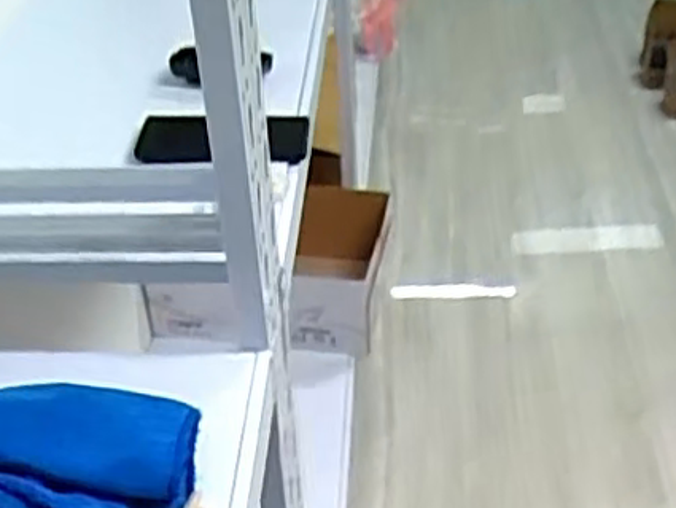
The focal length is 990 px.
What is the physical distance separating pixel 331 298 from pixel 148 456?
1227mm

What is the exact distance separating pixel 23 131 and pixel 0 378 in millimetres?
589

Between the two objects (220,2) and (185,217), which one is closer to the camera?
(220,2)

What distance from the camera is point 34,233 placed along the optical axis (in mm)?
707

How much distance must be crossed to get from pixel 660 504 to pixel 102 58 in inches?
51.22

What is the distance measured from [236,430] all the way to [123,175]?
0.21 metres

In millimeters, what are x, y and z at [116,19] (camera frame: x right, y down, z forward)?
(-231, -244, 1025)

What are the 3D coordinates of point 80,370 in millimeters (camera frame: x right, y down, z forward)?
(-192, 86, 723)

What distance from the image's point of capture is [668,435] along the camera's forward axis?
1.94m

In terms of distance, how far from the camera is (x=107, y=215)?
70.5cm

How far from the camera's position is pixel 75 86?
3.808ft

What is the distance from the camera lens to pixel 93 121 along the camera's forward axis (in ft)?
4.01

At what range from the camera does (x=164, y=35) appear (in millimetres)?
1045

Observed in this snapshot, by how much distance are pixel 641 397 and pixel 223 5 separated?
1.62 m

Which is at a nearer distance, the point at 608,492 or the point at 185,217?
the point at 185,217

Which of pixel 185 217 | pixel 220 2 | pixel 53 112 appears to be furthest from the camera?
pixel 53 112

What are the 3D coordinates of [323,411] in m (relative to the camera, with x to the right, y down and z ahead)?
(-0.027, 0.282, 1.765)

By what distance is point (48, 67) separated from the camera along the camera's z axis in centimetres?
112.1

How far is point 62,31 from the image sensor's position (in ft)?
3.44

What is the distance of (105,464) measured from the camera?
1.886 ft

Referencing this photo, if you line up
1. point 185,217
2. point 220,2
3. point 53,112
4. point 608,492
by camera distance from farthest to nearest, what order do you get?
1. point 608,492
2. point 53,112
3. point 185,217
4. point 220,2

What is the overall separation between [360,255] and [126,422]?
1466mm
